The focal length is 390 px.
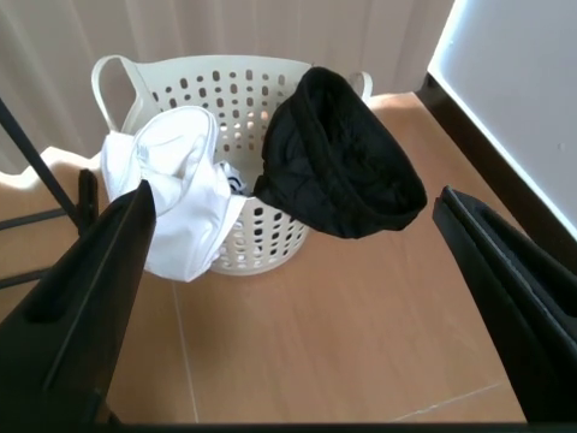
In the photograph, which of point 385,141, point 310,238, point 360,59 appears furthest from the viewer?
point 360,59

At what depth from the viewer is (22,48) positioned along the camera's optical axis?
0.727 meters

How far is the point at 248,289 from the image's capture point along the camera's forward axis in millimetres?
821

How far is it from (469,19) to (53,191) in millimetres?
1042

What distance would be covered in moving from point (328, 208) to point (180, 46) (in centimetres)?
58.7

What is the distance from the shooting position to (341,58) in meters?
1.038

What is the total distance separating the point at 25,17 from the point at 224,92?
1.295 ft

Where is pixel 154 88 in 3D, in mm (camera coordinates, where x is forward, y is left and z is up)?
(748, 263, 251)

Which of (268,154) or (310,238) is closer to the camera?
(268,154)

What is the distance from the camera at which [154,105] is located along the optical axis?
759mm

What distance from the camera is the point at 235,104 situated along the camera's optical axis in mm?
855

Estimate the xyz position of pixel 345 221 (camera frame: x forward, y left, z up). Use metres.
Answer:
(0.557, -0.080, -0.007)

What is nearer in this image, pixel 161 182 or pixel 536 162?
pixel 161 182

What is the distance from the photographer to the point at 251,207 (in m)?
0.570

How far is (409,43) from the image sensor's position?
105.9 cm

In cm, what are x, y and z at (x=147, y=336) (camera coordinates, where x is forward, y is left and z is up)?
(75.5, 28.0, -23.7)

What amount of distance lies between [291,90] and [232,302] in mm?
455

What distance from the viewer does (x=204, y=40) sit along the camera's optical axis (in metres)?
0.867

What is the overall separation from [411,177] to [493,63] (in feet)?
1.989

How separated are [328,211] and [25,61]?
2.275 feet

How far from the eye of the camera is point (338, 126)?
0.555 metres

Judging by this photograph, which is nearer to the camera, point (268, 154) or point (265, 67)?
point (268, 154)

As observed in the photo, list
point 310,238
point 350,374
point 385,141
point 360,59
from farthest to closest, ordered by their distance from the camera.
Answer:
point 360,59 → point 310,238 → point 350,374 → point 385,141
